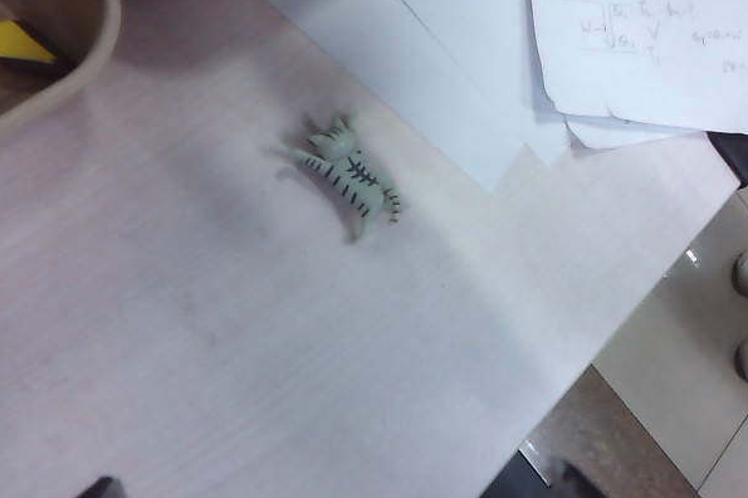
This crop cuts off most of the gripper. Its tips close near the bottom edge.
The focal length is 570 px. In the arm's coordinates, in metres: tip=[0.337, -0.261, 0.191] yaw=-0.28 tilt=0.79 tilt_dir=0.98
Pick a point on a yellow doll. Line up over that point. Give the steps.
Yellow doll: pixel (9, 42)
Where the gripper would land: (256, 431)
Error right in the image: about -0.106 m
Error up in the image: about 0.145 m
Image right, in the arm's axes = (cos(yaw), sin(yaw)) = (cos(-0.28), sin(-0.28)) = (0.961, -0.276)
Image up, in the arm's axes = (-sin(yaw), cos(yaw)) = (0.276, 0.961)
Move = error right * image right + error up * image up = -0.106 * (0.961, -0.276) + 0.145 * (0.276, 0.961) = (-0.062, 0.169) m
Goal = tip + move = (0.337, -0.261) + (-0.062, 0.169) = (0.275, -0.092) m
Length of the move = sqrt((-0.062)^2 + 0.169^2) = 0.180 m
Lined up to begin with (within 0.02 m)? 0.180 >= 0.02, so no
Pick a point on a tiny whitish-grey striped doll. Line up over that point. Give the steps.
Tiny whitish-grey striped doll: pixel (348, 176)
Where the gripper would land: (256, 431)
Error right in the image: about 0.031 m
Error up in the image: about 0.113 m
Image right, in the arm's axes = (cos(yaw), sin(yaw)) = (cos(-0.28), sin(-0.28)) = (0.961, -0.276)
Image up, in the arm's axes = (-sin(yaw), cos(yaw)) = (0.276, 0.961)
Move = error right * image right + error up * image up = 0.031 * (0.961, -0.276) + 0.113 * (0.276, 0.961) = (0.061, 0.100) m
Goal = tip + move = (0.337, -0.261) + (0.061, 0.100) = (0.398, -0.161) m
Length of the move = sqrt(0.061^2 + 0.100^2) = 0.117 m
Lined up to begin with (within 0.02 m)? 0.117 >= 0.02, so no
